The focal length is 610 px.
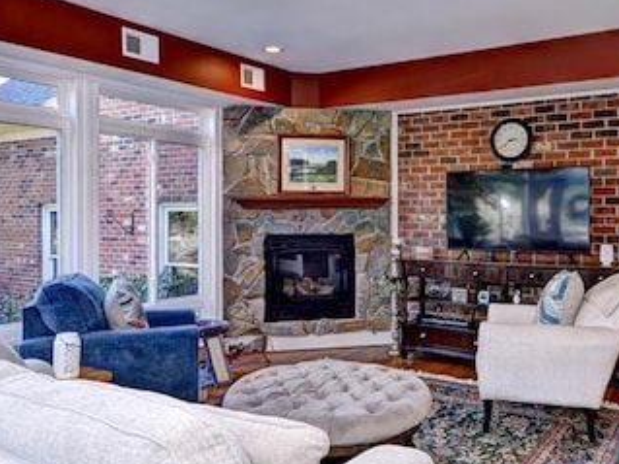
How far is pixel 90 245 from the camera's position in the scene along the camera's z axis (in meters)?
4.34

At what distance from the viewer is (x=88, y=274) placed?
4.31m

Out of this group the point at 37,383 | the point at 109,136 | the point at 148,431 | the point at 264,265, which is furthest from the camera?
the point at 264,265

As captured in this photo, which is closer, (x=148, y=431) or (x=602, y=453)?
(x=148, y=431)

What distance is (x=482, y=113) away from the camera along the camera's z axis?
5.18m

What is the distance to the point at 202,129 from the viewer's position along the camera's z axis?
5390mm

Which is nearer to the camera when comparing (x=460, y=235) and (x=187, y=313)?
(x=187, y=313)

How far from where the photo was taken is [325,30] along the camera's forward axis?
13.5ft

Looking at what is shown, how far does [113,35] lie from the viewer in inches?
155

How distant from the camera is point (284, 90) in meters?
5.33

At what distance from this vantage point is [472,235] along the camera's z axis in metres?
5.19

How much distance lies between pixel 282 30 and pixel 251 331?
103 inches

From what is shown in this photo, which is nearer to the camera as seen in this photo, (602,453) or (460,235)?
(602,453)

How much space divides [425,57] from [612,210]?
73.2 inches

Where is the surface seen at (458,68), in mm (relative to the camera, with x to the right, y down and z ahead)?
(1134, -1224, 4584)

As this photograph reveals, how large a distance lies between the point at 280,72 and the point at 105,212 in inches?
72.2

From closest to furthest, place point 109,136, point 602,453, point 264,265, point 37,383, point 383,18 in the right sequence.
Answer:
point 37,383 → point 602,453 → point 383,18 → point 109,136 → point 264,265

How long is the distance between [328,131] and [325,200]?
0.62m

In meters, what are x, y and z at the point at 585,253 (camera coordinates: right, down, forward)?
(2.17, 0.17, 4.64)

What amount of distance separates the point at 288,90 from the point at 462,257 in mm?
2090

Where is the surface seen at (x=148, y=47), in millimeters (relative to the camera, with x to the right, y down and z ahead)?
(-1024, -1187, 4140)

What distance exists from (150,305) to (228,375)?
934 mm

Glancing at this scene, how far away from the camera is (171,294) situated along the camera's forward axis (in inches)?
205
